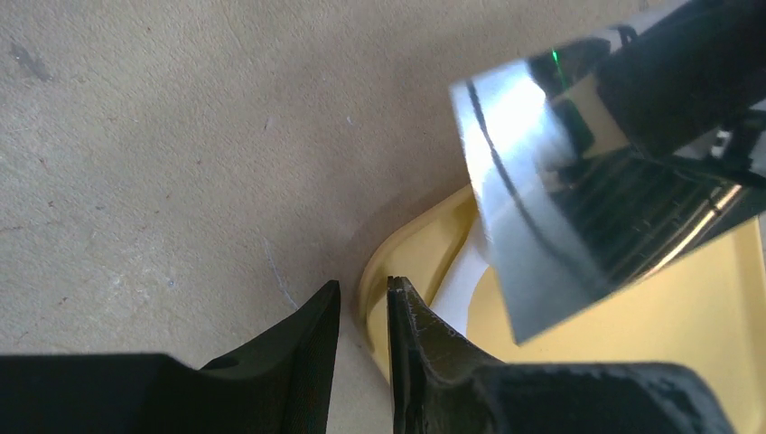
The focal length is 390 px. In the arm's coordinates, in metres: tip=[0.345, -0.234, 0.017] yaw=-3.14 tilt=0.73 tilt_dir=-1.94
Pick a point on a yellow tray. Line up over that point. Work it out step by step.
Yellow tray: pixel (685, 318)
Where the gripper would land: (364, 278)
Offset right in the image ≈ 0.205 m
Offset up in the image ≈ -0.047 m
Image right, in the arm's axes = (cos(yaw), sin(yaw)) = (cos(-3.14), sin(-3.14)) = (-1.000, -0.002)
Image up, in the arm's axes = (-sin(yaw), cos(yaw)) = (0.002, -1.000)
Move = offset right * image right + offset up * image up = 0.205 * (-1.000, -0.002) + (-0.047) * (0.002, -1.000) = (-0.205, 0.047) m
Target = tip + move = (0.345, -0.234) + (-0.205, 0.047) = (0.140, -0.187) m
Length of the move = sqrt((-0.205)^2 + 0.047^2) = 0.210 m
Lined up before the move (within 0.02 m)? 0.210 >= 0.02, so no
